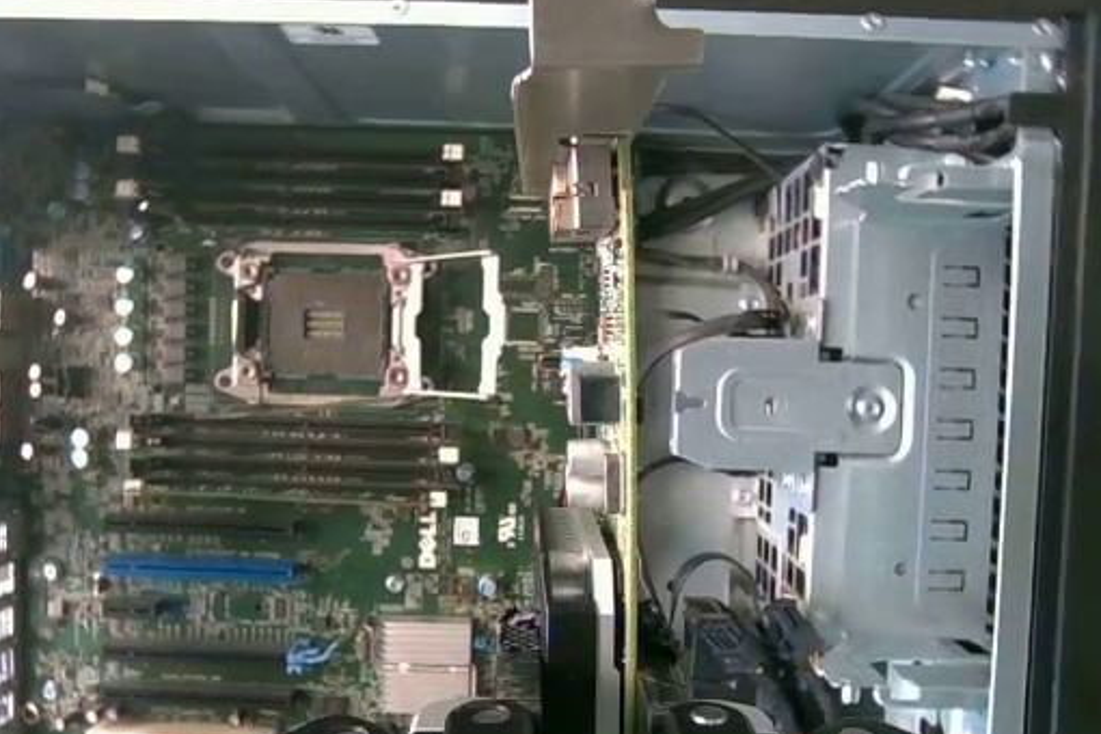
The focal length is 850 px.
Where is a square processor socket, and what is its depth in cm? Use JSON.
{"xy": [324, 320], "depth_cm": 39.3}
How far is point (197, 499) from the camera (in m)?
0.40
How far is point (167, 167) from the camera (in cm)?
38.8
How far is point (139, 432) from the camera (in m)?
0.39
